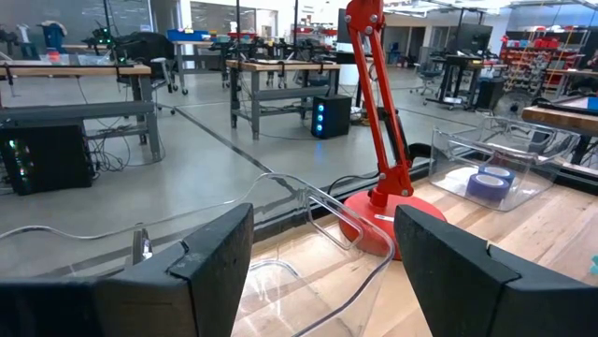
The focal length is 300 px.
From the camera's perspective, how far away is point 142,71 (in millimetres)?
2077

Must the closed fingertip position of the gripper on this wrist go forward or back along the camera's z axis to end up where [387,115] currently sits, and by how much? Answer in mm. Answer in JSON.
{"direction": "forward", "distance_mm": 280}

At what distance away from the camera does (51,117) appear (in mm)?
2201

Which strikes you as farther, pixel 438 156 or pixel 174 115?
pixel 174 115

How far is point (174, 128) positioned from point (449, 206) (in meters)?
3.77

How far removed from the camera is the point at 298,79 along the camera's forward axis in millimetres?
3706

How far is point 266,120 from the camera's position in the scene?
4142 mm

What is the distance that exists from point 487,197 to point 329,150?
2.82 m

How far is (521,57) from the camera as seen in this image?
13.560 ft

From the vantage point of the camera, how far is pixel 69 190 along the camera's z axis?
7.630ft

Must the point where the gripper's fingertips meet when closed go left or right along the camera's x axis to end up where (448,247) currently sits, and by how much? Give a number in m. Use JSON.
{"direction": "right", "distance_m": 0.027}

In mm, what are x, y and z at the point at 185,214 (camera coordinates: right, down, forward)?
(-785, 295, 2056)

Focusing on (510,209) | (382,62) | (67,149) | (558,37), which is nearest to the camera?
(382,62)

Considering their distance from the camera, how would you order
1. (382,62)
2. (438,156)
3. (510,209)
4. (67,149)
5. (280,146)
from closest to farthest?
(382,62)
(510,209)
(438,156)
(67,149)
(280,146)

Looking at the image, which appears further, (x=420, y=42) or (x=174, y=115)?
(x=420, y=42)

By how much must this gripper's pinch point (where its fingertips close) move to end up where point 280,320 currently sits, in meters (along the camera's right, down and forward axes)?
(-0.029, 0.120, 0.172)

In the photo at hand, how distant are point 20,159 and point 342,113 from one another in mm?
3021

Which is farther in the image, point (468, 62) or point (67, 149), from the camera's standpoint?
point (468, 62)

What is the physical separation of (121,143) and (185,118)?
101.9 centimetres

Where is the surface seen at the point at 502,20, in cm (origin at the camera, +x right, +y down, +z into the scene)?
(284.6, -213.3, 422.7)

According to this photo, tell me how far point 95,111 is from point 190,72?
2.42m

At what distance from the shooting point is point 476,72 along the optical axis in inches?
173.44

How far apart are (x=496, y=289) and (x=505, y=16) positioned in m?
5.46

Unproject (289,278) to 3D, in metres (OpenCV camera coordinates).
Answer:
(-0.013, 0.118, 0.333)

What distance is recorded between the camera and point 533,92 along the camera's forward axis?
161.80 inches

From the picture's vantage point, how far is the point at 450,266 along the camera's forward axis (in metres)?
0.07

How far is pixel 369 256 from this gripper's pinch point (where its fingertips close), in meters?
0.28
